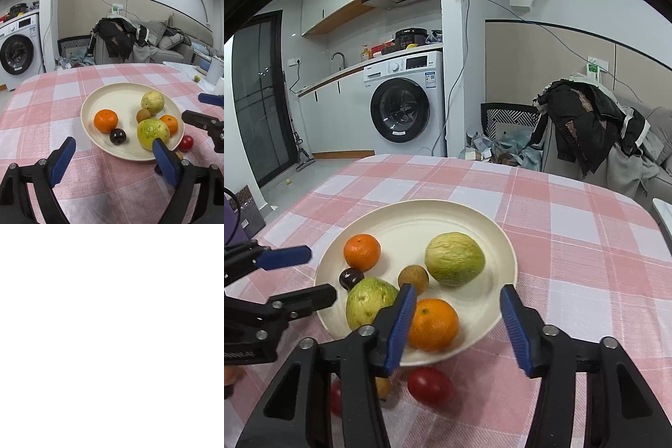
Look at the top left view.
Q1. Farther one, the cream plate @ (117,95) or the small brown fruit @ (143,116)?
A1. The farther one is the cream plate.

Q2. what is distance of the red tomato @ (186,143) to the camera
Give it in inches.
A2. That's 6.1 inches.

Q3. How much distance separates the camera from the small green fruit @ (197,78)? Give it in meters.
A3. I'd estimate 0.596 meters.

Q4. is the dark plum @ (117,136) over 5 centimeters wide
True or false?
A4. false

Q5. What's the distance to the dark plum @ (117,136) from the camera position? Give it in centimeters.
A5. About 16.4 centimeters from the camera.

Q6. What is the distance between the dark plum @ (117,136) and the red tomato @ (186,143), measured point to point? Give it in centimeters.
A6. That's roughly 11.6 centimeters.

